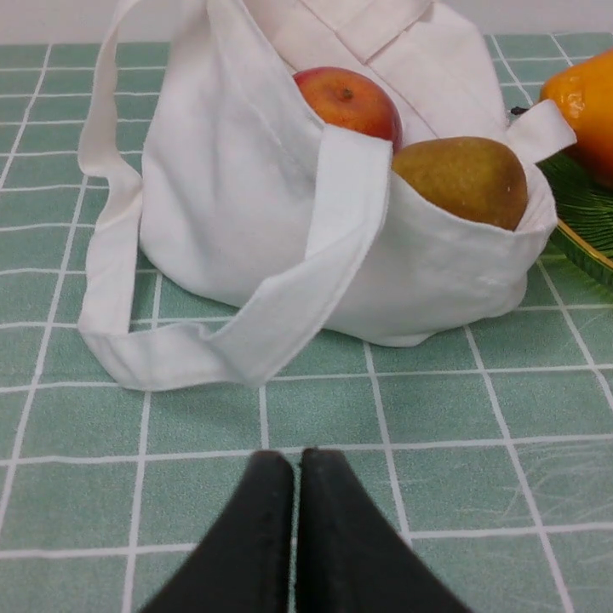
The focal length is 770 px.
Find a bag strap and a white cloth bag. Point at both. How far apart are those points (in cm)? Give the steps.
Bag strap: pixel (173, 356), depth ≈ 28.3 cm
White cloth bag: pixel (267, 207), depth ≈ 31.0 cm
Difference in the image plane ≈ 6.8 cm
Depth difference = 31.0 − 28.3 = 2.7 cm
Total distance = √(difference in the image plane² + depth difference²) = √(6.8² + 2.7²) = 7.3 cm
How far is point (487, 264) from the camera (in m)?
0.280
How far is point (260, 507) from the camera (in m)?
0.096
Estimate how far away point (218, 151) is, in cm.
32.1
